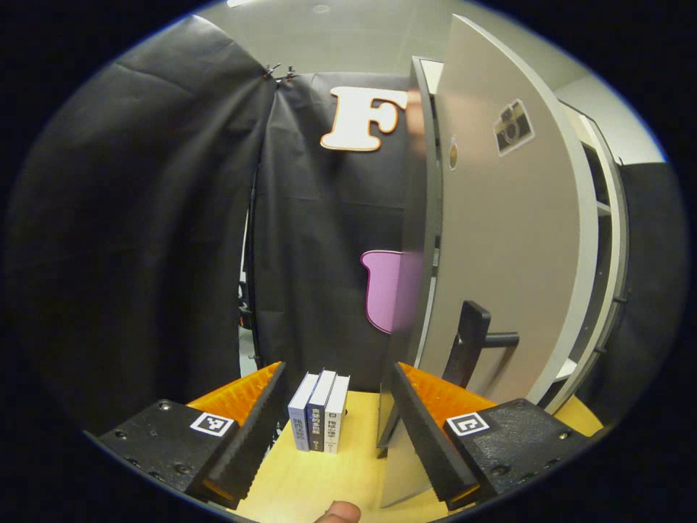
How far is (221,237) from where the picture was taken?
0.535m

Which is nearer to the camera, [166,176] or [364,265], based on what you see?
[166,176]

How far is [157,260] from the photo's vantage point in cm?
36.6

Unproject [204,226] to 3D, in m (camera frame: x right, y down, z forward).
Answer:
(-0.348, -0.099, 0.479)

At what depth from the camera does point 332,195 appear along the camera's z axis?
64.8 centimetres

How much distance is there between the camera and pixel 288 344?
0.691 meters

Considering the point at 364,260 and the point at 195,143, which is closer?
the point at 195,143

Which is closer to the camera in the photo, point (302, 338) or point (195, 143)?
point (195, 143)

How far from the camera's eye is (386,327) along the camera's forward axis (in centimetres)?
67.9

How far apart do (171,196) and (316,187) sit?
0.404 meters

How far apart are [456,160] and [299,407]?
55.8cm

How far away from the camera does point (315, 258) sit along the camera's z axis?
678 millimetres

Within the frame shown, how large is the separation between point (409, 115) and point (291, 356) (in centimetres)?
86.4

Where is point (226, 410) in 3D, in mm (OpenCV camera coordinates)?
(-54, 75, 73)

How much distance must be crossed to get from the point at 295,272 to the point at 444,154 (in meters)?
0.538

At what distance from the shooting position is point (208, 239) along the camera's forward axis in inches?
19.55

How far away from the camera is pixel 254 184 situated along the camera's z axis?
0.603m

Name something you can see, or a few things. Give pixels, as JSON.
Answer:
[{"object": "wooden table", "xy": [312, 479]}]
